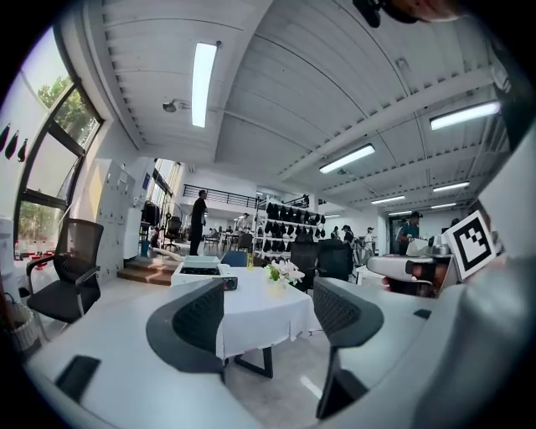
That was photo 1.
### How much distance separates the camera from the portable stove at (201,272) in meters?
0.59 metres.

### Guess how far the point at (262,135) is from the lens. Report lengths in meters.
2.14 metres.

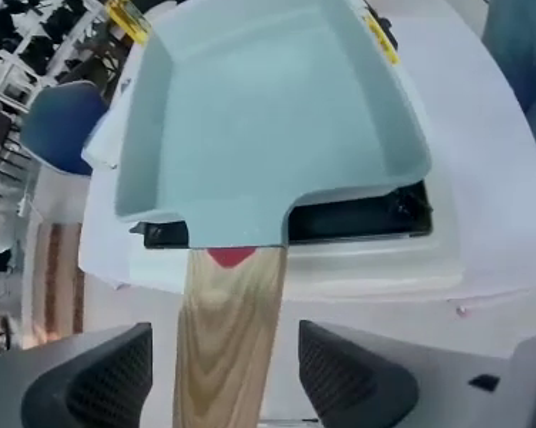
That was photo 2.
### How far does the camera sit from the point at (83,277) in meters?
1.26 metres.

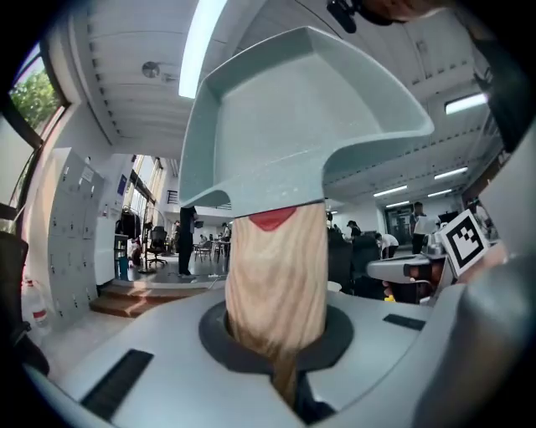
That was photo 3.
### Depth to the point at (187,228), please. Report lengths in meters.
2.20 metres.

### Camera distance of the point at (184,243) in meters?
2.14 metres.

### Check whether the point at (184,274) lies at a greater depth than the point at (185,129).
Yes.

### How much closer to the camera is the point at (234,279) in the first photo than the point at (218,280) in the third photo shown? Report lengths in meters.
1.65 metres.

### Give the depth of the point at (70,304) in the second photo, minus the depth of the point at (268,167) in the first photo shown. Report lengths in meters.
-2.17 metres.

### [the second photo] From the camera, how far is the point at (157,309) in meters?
1.11 metres.

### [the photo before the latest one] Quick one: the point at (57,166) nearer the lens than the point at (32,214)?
Yes.

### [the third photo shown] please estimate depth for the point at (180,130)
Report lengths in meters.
1.72 metres.

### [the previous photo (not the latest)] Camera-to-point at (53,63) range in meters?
1.00 metres.

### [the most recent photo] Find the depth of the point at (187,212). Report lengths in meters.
2.24 metres.

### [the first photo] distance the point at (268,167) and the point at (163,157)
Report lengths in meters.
2.71 metres.

